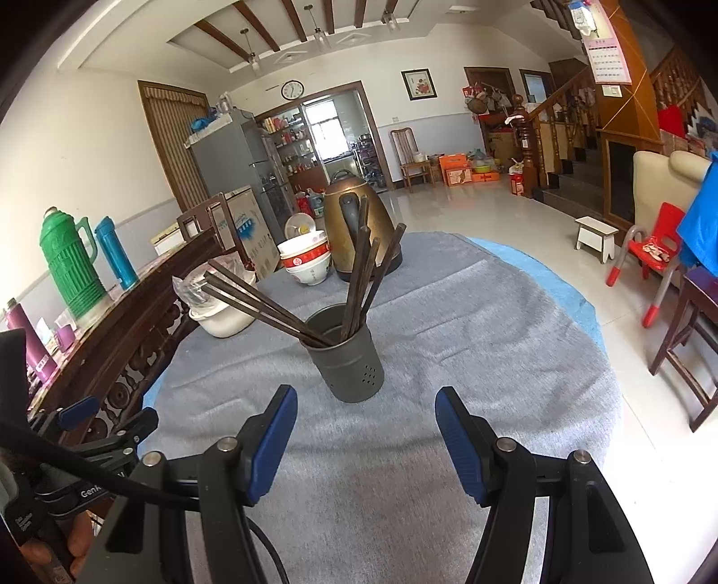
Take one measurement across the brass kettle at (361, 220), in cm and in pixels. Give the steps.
Actual span ≈ 13.7 cm
Edge pixels: (325, 230), (388, 214)
Span in the image = √((388 − 325)² + (230 − 214)²) = 65 px
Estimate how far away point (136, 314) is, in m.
0.505
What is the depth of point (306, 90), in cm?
322.9
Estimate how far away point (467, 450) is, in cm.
8.3
